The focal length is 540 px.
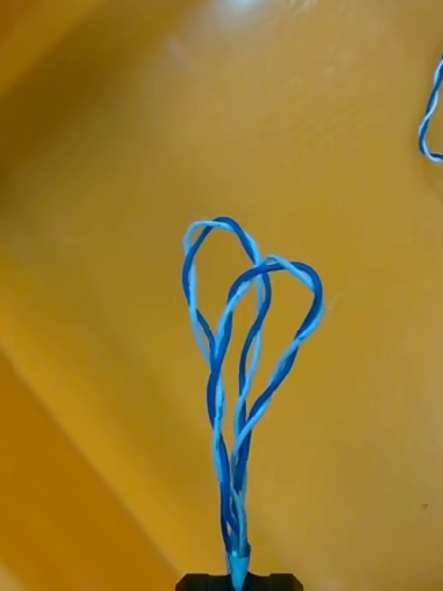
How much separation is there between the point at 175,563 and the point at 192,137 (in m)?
0.18

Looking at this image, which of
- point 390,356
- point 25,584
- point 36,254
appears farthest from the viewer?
point 36,254

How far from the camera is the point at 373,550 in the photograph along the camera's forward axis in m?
0.21

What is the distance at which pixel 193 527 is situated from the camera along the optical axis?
22.7cm

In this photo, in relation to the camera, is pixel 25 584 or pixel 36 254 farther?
pixel 36 254

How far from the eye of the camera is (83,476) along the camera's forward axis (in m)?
0.23

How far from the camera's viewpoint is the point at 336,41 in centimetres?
18.5

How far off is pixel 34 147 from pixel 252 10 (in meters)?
0.10

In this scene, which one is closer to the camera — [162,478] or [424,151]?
[424,151]

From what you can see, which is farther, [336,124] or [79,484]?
[79,484]

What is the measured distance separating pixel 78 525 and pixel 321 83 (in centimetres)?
18.8

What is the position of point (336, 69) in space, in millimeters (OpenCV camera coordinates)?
(39, -77, 187)

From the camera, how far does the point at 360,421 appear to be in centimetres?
20.5

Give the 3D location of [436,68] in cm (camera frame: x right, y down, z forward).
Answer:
(7.2, -7.5, 17.9)

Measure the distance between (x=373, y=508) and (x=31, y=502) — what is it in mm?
133

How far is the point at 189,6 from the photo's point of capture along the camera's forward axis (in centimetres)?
19.2

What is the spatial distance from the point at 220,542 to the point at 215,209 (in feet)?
0.46

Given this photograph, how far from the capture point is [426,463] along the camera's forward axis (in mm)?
203

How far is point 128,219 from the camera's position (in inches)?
8.22

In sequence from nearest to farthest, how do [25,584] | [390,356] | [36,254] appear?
[25,584] → [390,356] → [36,254]

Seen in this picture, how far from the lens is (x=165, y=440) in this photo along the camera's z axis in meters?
0.22

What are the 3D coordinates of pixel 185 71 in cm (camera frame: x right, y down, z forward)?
(-1.3, -8.0, 19.6)

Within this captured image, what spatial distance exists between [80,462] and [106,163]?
12.4 cm
